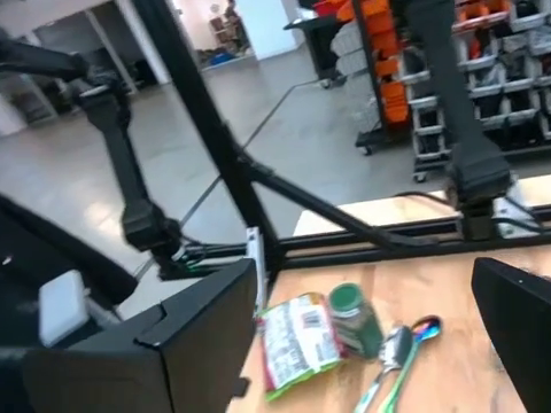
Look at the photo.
**Please work out how wide the green-lidded spice jar at column 352, row 311 is. In cm, please.**
5.2 cm

**Find the depth of the green-lidded spice jar at column 352, row 311. In cm, please.**
43.6 cm

**Measure longest side of the green-lidded spice jar at column 352, row 311. In cm, please.**
10.4 cm

